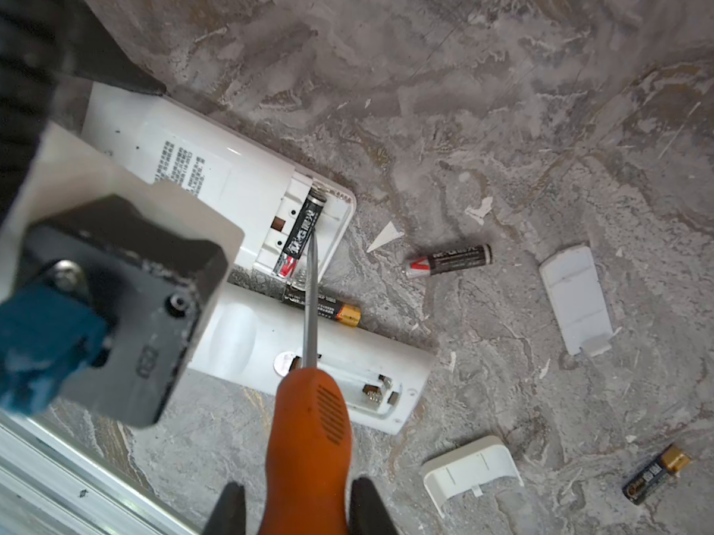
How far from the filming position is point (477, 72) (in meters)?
0.195

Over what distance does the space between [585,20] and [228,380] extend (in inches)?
9.53

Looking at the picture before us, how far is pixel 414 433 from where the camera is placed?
0.258 metres

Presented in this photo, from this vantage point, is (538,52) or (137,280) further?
(538,52)

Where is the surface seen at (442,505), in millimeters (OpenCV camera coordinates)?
(55, 152, 281)

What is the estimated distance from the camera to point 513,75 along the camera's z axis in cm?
19.8

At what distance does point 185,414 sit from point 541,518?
9.90 inches

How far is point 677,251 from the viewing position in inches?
9.49

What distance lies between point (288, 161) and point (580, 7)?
140 mm

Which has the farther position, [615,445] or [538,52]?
[615,445]

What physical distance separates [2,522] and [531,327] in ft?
1.200

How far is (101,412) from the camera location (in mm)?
66

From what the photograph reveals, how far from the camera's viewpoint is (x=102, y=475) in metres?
0.236

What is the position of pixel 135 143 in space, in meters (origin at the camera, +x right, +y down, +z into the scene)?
(-0.098, -0.051, 0.163)

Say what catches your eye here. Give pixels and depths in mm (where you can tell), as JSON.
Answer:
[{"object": "red-ended battery", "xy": [448, 260], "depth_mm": 218}, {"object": "black-and-gold battery", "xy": [654, 477], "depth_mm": 288}, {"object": "screwdriver", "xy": [306, 414]}]

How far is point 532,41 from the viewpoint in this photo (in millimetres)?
195

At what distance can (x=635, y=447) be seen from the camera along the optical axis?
0.935 ft
